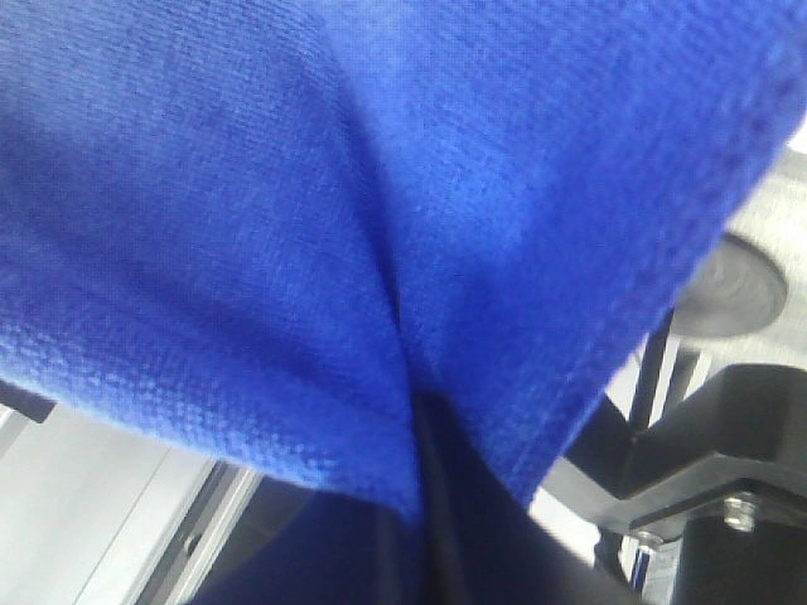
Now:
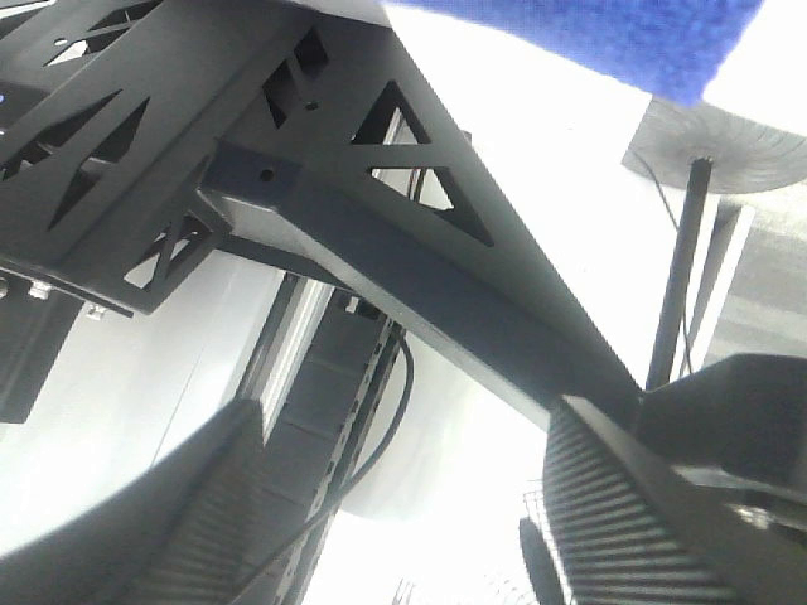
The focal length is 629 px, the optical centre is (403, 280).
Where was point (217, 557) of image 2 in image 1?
on the gripper
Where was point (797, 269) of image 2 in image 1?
hidden
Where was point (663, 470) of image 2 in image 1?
on the gripper
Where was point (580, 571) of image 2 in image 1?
on the gripper
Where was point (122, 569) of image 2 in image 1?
on the gripper
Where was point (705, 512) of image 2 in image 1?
on the gripper
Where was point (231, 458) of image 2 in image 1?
on the gripper
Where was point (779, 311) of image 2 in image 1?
hidden
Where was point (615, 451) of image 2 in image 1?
on the gripper
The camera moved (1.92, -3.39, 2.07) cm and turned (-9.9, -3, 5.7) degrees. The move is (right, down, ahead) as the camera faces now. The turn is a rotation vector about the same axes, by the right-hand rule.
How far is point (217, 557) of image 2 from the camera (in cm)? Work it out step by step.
In image 1: it moves with the camera, so can't triangulate
Depth ≈ 9.4 cm
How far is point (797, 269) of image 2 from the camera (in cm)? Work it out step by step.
In image 1: hidden, so can't triangulate
Depth ≈ 162.8 cm
